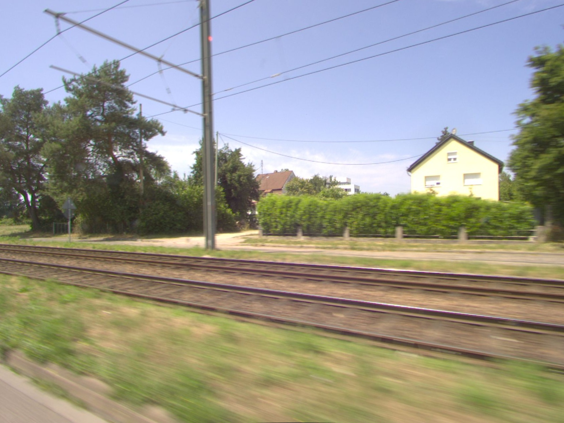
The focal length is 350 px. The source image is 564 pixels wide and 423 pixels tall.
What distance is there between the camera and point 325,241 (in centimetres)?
2066

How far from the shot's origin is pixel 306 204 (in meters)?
21.4

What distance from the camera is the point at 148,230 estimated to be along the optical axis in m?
30.7

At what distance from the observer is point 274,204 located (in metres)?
23.1

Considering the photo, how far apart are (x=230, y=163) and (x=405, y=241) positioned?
27593mm

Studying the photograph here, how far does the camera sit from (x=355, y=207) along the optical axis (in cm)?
1972

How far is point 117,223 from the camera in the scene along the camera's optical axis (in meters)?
34.3

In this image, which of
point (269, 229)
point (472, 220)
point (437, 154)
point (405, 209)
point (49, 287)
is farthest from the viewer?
point (437, 154)

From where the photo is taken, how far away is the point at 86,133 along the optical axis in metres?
27.7

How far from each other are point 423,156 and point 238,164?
23.8 metres

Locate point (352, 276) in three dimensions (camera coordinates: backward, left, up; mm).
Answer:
(-8342, -1727, -1533)

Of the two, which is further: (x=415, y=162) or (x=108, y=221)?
(x=415, y=162)

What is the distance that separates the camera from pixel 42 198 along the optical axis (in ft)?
129

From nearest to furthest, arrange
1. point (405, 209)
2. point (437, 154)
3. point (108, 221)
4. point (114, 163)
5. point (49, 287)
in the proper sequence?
point (49, 287) → point (405, 209) → point (114, 163) → point (108, 221) → point (437, 154)

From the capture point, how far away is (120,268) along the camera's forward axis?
37.1ft

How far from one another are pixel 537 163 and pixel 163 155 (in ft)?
107

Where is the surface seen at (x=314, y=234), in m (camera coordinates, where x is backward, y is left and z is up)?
(-21.57, -2.07, -1.41)

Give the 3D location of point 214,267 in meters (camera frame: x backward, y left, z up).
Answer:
(-10.92, 2.11, -1.69)

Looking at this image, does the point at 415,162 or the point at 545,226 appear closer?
the point at 545,226

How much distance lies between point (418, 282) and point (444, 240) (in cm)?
1101

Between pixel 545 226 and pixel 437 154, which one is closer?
pixel 545 226

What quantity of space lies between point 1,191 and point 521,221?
51.4 m

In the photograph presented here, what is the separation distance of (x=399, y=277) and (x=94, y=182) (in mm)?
32125
